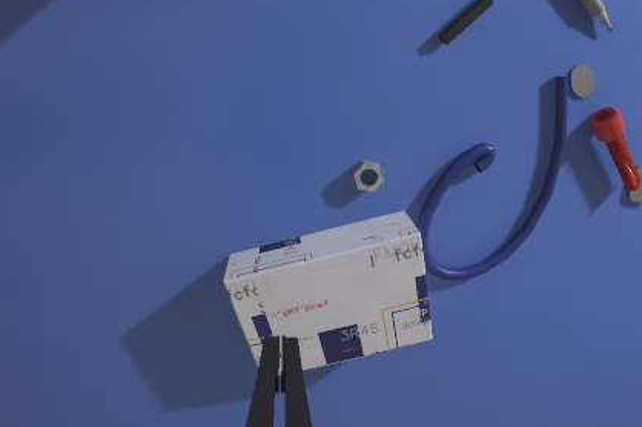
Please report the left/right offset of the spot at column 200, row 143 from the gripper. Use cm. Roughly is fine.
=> Left: 4 centimetres
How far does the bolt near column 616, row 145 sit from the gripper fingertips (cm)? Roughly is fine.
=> 20 centimetres
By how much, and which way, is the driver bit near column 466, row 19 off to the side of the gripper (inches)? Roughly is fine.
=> Right: 3 inches
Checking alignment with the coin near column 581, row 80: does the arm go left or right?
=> Right
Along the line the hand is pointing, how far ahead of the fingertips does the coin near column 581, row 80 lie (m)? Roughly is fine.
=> 0.07 metres
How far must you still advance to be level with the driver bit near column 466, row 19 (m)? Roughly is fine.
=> 0.07 metres
